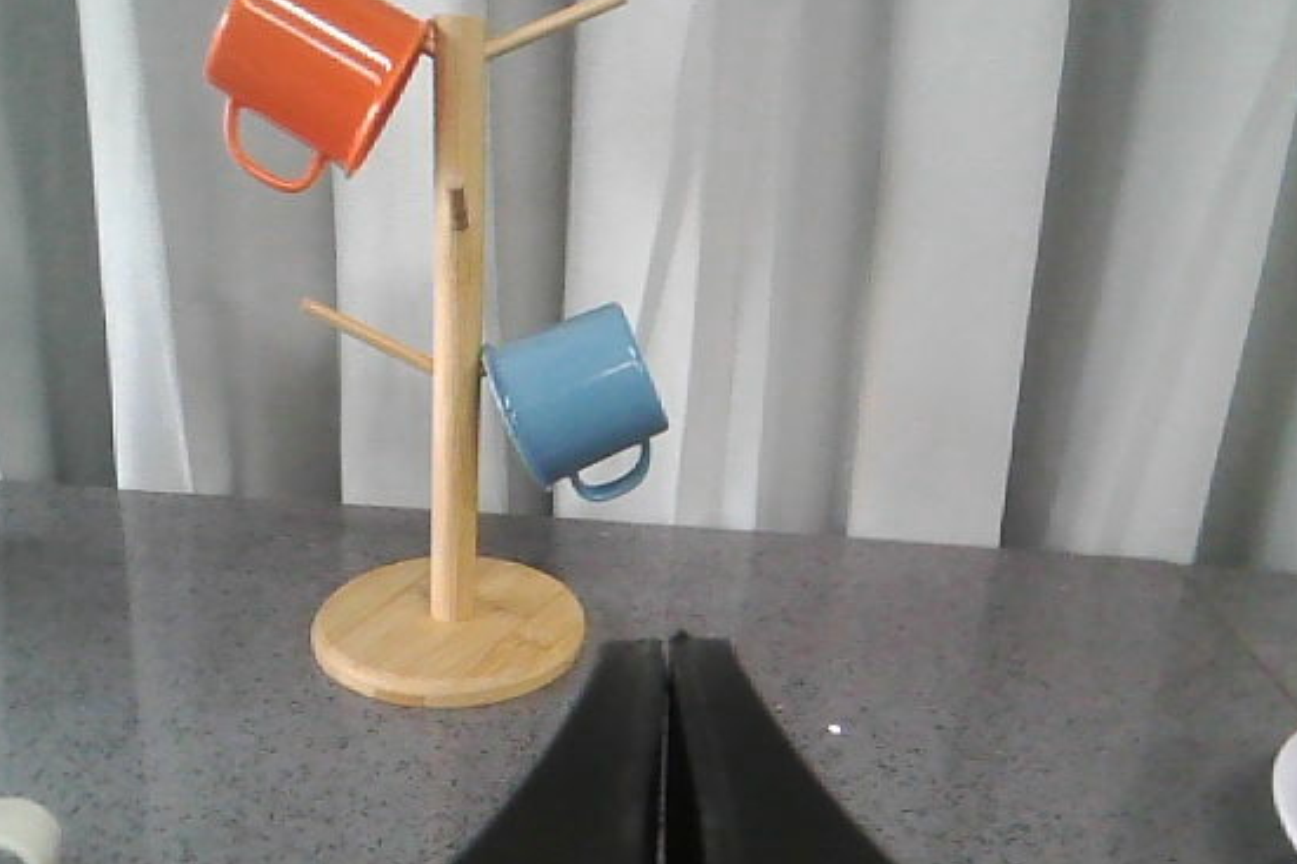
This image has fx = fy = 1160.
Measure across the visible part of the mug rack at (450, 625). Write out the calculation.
Real size: about 29.3 cm
Edge pixels: (429, 704), (473, 18)
Size in pixels = sqrt((473 - 429)^2 + (704 - 18)^2) = 687 px
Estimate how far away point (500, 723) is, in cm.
51.0
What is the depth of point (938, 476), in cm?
70.9
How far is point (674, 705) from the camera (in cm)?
9.7
